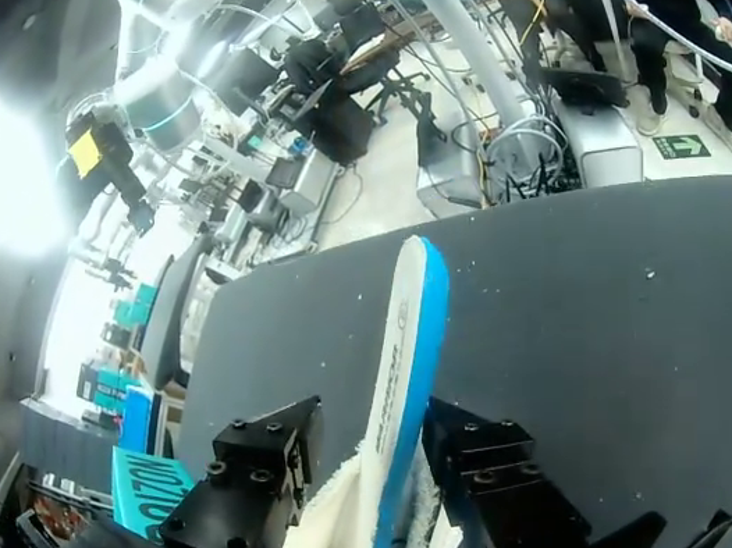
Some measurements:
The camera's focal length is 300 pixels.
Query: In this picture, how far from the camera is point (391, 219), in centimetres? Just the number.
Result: 150
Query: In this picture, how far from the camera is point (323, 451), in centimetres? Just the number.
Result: 22
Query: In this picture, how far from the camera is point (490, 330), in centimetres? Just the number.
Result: 18
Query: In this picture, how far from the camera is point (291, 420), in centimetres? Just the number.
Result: 9
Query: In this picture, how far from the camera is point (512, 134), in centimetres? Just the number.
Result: 71
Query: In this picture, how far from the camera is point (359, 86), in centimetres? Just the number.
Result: 198
